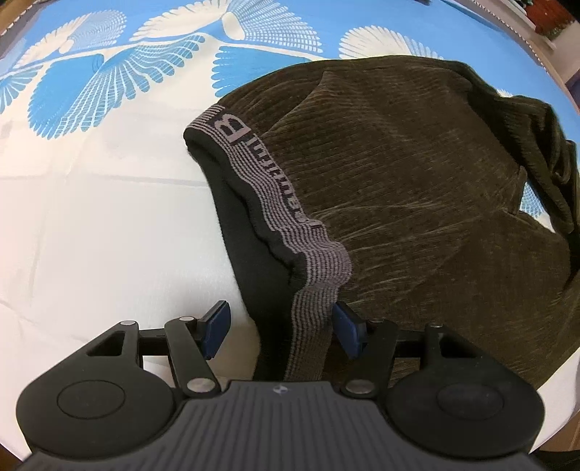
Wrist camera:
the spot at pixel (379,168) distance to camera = 8.8 in
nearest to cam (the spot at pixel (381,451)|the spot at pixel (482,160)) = The spot at pixel (381,451)
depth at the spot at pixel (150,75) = 9.5 in
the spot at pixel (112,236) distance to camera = 7.8 in
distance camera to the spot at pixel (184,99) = 9.3 in
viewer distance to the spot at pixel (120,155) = 8.4 in
